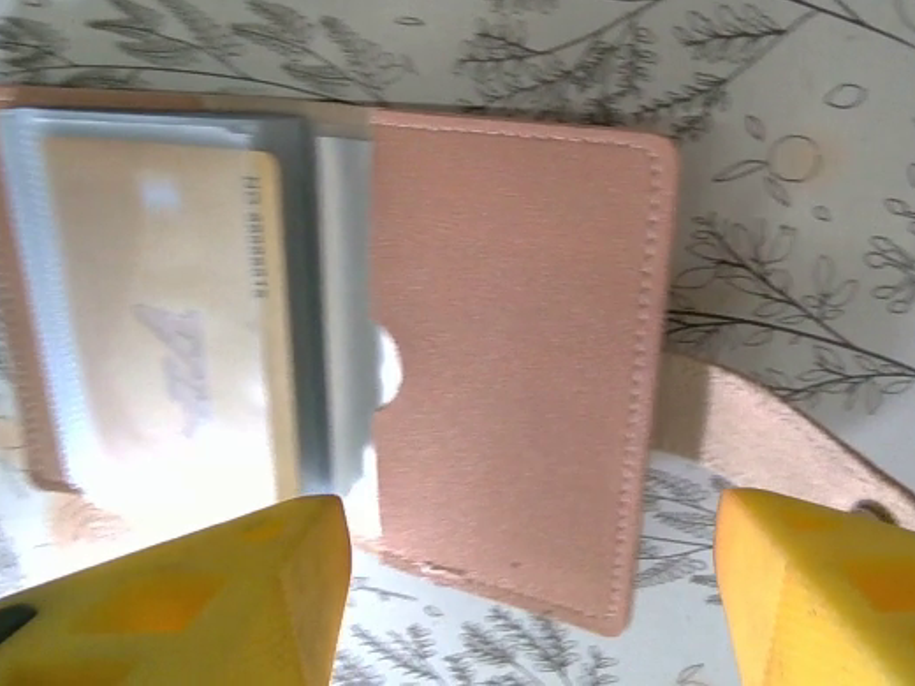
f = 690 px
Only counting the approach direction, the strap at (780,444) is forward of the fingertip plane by 1.4 inches.
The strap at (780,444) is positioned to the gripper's right.
